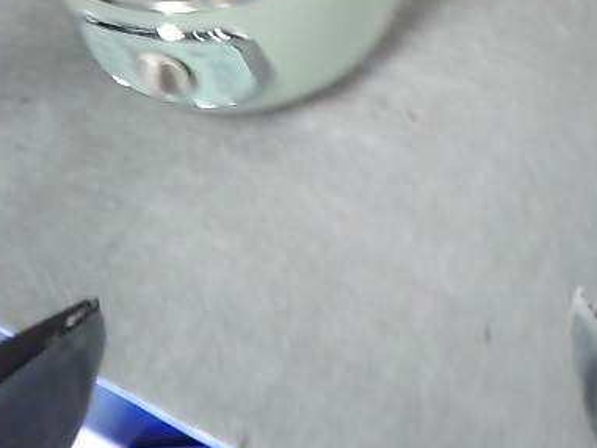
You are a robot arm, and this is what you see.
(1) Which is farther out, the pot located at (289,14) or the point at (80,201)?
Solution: point at (80,201)
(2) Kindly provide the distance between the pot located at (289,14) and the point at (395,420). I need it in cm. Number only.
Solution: 25.2
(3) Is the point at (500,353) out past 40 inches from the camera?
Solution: no
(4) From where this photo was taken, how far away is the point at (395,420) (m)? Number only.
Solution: 0.427
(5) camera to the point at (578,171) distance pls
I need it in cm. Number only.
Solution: 46.2
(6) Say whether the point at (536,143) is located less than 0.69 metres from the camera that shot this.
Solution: yes
